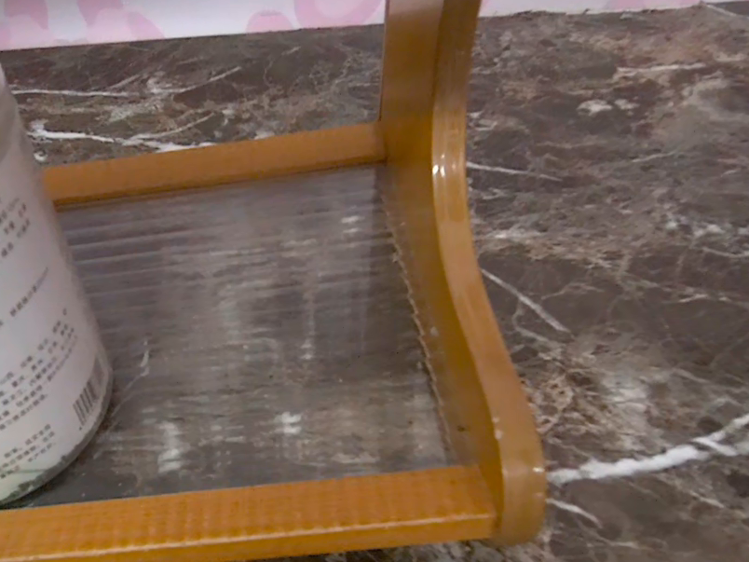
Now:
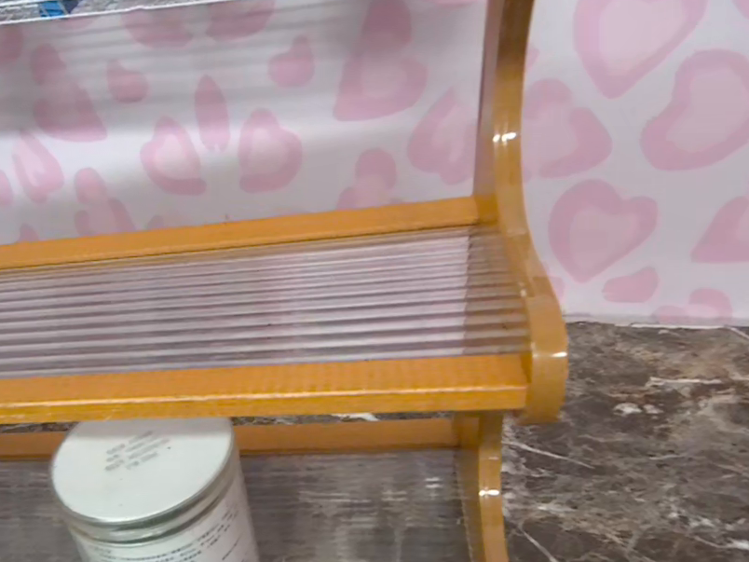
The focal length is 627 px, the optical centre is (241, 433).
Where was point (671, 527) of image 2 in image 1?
[670, 240]
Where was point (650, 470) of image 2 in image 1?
[634, 174]
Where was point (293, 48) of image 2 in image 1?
out of view
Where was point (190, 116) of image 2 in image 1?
out of view
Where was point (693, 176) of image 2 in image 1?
out of view
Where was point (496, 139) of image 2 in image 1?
out of view
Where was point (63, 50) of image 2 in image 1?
out of view
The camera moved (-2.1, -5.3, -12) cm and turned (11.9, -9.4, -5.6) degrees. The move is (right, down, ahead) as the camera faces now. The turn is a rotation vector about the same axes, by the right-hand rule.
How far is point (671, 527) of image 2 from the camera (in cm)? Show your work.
Same point in image 1: (670, 240)
Lens distortion: small, but non-square pixels can throw off triangulation
Estimated depth ≈ 35.2 cm
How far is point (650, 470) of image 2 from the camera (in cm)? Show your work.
Same point in image 1: (634, 174)
Lens distortion: small, but non-square pixels can throw off triangulation
Estimated depth ≈ 38.3 cm
